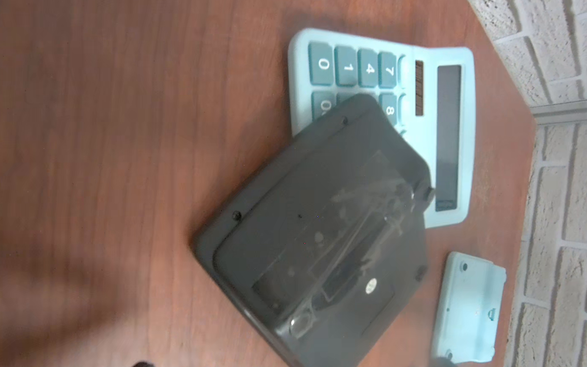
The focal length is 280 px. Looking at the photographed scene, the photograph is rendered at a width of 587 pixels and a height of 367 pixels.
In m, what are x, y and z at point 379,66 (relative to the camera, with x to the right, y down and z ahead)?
(0.053, -0.066, 0.180)

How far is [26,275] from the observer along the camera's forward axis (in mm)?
91

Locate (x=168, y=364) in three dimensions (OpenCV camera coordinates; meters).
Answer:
(-0.056, 0.076, 0.121)

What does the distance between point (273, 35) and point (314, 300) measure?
12.7 centimetres

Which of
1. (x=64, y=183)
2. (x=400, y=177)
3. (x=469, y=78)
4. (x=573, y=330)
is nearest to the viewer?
(x=64, y=183)

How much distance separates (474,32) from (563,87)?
1.061ft

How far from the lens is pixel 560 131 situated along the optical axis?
1.907 ft

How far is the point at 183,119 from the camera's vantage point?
125 mm

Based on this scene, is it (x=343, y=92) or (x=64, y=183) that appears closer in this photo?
(x=64, y=183)

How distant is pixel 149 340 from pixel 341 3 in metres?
0.204

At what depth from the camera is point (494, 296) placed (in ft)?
1.116

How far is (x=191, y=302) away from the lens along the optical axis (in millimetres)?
128

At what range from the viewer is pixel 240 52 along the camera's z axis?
0.466 feet

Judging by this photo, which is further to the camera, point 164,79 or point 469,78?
point 469,78

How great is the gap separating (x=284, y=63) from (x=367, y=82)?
0.052 meters

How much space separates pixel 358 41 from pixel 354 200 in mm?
90

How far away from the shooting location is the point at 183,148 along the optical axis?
12.5 centimetres

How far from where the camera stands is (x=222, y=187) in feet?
0.453

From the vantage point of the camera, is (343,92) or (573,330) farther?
(573,330)

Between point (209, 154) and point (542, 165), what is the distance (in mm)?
720

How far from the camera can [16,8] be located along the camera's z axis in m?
0.092

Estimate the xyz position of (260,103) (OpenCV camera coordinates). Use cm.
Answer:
(-1.7, -3.8, 15.0)

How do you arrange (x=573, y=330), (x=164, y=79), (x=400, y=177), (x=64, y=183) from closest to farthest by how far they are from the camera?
(x=64, y=183) < (x=164, y=79) < (x=400, y=177) < (x=573, y=330)
